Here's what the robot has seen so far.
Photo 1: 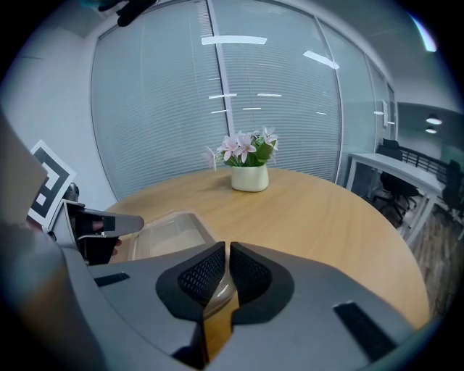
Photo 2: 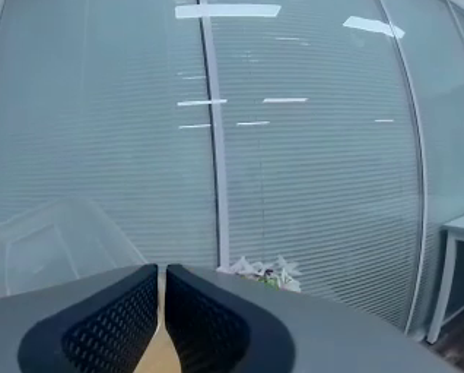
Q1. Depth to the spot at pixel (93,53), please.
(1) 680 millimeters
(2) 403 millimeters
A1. 1

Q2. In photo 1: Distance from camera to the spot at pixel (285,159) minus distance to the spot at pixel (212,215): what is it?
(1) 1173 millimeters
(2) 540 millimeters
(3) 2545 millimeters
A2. 2

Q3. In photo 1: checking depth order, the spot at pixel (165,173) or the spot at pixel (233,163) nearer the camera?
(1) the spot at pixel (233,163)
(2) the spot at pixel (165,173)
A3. 1

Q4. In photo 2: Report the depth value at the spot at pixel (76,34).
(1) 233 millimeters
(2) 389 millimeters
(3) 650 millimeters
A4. 3

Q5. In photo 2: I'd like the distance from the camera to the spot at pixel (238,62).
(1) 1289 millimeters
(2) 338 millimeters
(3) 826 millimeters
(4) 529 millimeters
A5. 3

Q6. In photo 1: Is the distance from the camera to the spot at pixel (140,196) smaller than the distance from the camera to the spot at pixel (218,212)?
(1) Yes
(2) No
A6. 2

